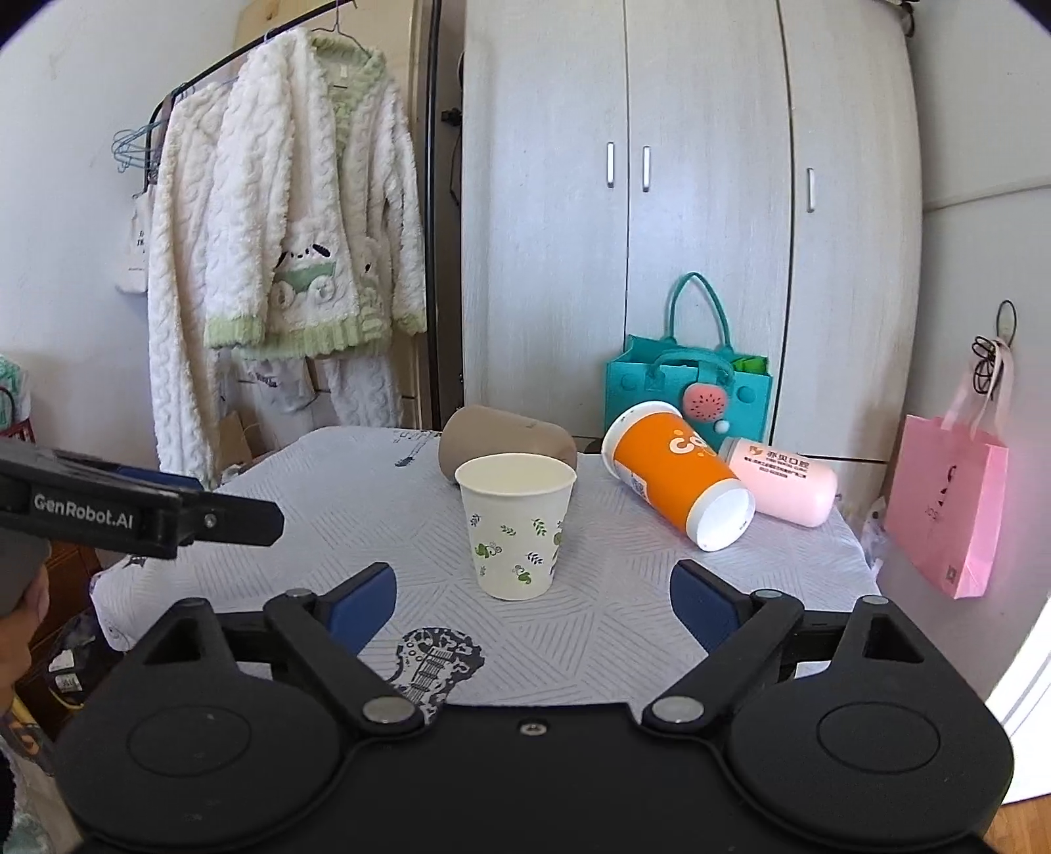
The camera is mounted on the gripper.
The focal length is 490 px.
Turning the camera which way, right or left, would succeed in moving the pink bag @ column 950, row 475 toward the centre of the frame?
right
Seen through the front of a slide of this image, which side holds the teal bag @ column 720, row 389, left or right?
right
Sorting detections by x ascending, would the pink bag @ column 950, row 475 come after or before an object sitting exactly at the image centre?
after
